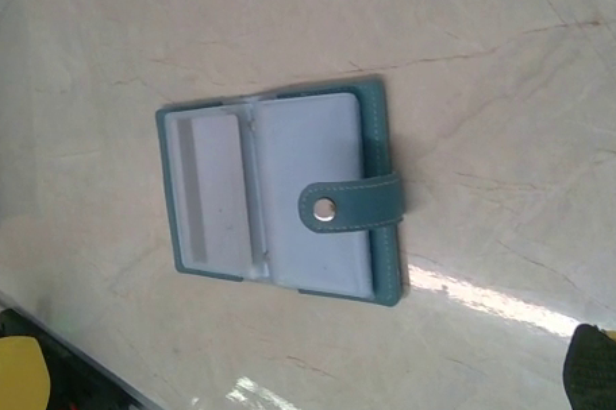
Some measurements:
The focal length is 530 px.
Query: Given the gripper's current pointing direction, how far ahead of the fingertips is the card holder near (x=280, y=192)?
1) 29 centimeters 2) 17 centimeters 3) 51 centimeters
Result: 2) 17 centimeters
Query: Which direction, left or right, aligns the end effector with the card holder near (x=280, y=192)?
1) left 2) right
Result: 1) left
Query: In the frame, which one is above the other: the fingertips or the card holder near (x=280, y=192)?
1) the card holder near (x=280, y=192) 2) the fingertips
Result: 1) the card holder near (x=280, y=192)
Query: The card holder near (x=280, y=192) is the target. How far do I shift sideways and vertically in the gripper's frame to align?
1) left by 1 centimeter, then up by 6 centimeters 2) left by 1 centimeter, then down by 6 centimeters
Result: 2) left by 1 centimeter, then down by 6 centimeters
